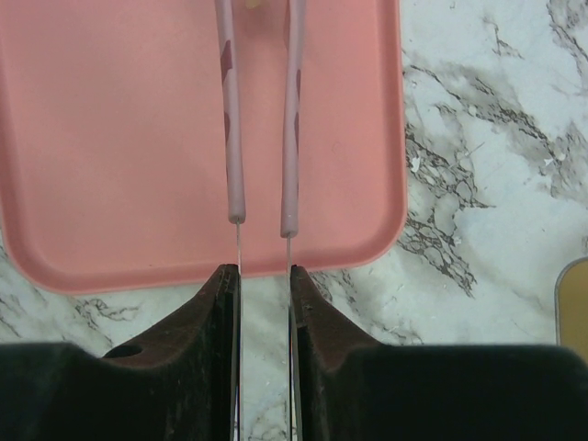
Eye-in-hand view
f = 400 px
Operator: depth from camera for the spot at pixel x=225, y=199
Measure in inches. Leave out the unit.
Robot: 8.9
Operator: How far is it from the spot at pixel x=573, y=177 over to the spot at pixel x=472, y=316 in inches? Leave out the unit.
Robot: 4.3
Operator: What's the distance from my viewpoint to the spot at pixel x=459, y=300 in inches? Leave out the unit.
Robot: 10.1
Operator: Relative to the spot at pixel x=25, y=270, how far back does the spot at pixel x=472, y=316 sit in inches? Leave out the unit.
Robot: 2.0
Operator: Give me the range from the camera to the spot at pixel x=177, y=219. Measure in inches. Leave out the unit.
Robot: 8.9
Operator: Give me the range from the camera to the spot at pixel x=573, y=177. Measure in inches. Leave out the unit.
Robot: 10.1
Operator: Estimate the camera's range to the spot at pixel x=536, y=54. Measure in inches. Leave out the unit.
Robot: 9.6
Operator: Judging from the image, how far is the spot at pixel x=459, y=300 from the spot at pixel x=25, y=270 in inches? Leave out the unit.
Robot: 10.1
